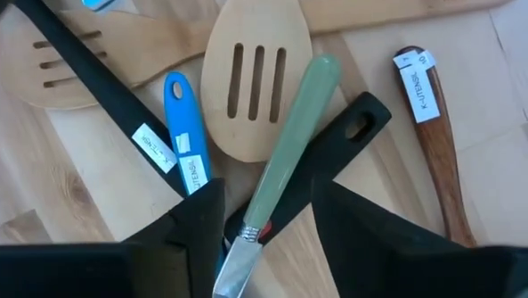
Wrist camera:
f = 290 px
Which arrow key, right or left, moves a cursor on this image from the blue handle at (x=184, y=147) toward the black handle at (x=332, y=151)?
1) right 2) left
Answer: 1
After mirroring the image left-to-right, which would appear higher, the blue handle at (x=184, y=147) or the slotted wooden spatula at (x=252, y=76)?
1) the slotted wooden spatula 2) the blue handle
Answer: 1
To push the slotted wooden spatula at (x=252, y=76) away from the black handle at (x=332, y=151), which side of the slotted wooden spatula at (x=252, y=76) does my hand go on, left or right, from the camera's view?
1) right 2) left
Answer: 1
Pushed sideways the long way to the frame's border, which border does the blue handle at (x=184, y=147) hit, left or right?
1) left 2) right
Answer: 2
